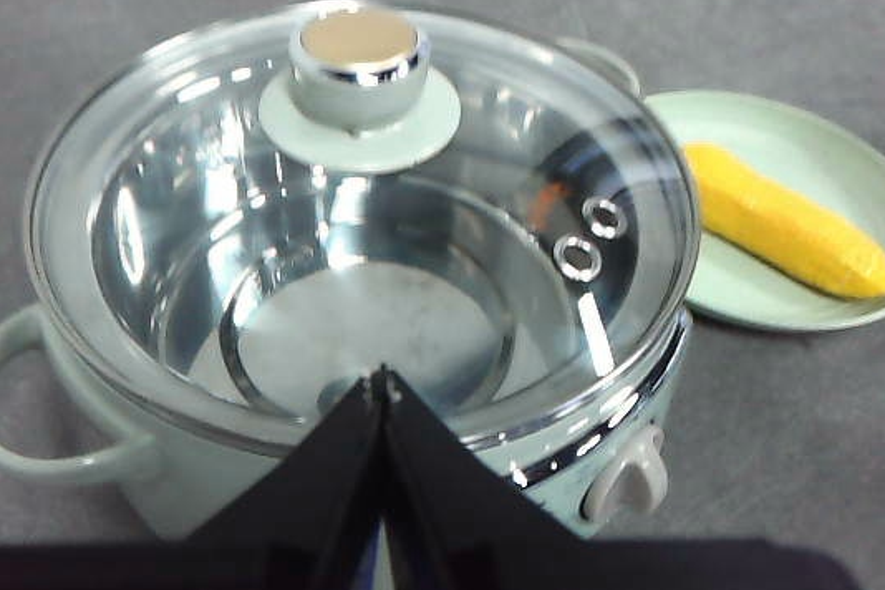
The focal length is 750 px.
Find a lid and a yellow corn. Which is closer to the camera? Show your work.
Lid: at (219, 280), depth ≈ 34.3 cm
Yellow corn: at (749, 209), depth ≈ 42.1 cm
Compare the depths: 34.3 < 42.1
Closer: lid
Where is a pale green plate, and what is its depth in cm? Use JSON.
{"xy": [796, 148], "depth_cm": 49.7}
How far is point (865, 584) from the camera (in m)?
0.314
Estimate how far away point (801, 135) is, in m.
0.498
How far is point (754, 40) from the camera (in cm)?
61.5
